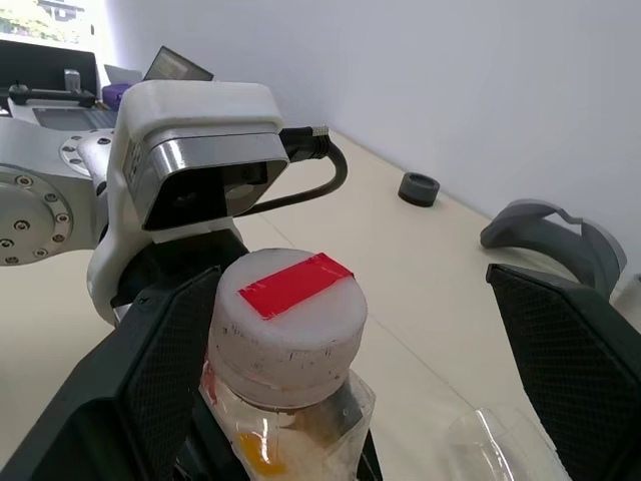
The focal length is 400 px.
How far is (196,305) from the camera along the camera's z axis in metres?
0.08

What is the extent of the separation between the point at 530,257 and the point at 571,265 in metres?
0.06

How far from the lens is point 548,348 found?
7.7cm

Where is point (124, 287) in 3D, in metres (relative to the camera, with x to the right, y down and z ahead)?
(-0.076, 0.018, 0.154)

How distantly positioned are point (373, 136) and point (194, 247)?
68.4cm

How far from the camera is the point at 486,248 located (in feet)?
1.83

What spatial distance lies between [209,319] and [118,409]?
34 millimetres

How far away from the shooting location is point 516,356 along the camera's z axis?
0.09 metres

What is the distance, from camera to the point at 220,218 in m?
0.15

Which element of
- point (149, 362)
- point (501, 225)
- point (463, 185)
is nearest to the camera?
point (149, 362)

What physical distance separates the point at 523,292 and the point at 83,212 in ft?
0.62

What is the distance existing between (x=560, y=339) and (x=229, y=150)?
0.290 feet

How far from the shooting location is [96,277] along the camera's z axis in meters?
0.15

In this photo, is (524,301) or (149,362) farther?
(524,301)

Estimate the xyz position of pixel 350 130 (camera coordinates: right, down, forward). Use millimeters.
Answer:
(67, -228, 814)

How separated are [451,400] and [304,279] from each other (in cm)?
26.8

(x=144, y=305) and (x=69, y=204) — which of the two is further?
(x=69, y=204)

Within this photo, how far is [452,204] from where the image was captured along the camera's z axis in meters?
0.66

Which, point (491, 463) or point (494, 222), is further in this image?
point (494, 222)

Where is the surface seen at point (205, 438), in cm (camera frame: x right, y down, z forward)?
(-3.1, 5.4, 10.6)

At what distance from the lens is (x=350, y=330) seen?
0.305 ft

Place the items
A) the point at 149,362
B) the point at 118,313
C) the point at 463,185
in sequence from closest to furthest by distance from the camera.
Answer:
the point at 149,362 < the point at 118,313 < the point at 463,185

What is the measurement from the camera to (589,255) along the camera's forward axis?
47.3 cm
